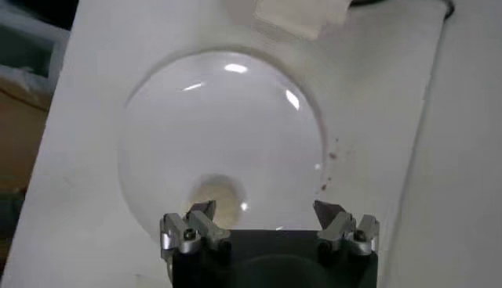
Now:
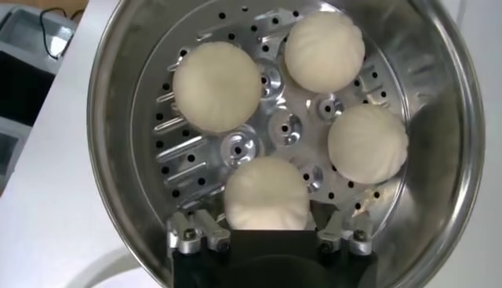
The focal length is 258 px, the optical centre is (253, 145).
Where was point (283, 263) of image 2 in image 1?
on the gripper
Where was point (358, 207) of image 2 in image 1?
out of view
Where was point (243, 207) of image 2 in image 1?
out of view
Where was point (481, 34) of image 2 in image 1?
out of view
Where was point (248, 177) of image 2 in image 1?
out of view
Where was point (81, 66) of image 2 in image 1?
out of view
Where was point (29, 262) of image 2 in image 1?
[107, 55]
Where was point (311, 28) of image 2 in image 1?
out of view
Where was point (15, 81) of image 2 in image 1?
out of view
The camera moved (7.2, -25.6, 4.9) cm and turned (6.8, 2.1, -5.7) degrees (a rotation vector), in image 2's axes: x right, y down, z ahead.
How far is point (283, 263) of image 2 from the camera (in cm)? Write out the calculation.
Same point in image 1: it moves with the camera, so can't triangulate
Depth by eye ≈ 13.2 cm
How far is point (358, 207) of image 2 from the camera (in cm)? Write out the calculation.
Same point in image 1: out of view, so can't triangulate
Depth by eye ≈ 26.3 cm
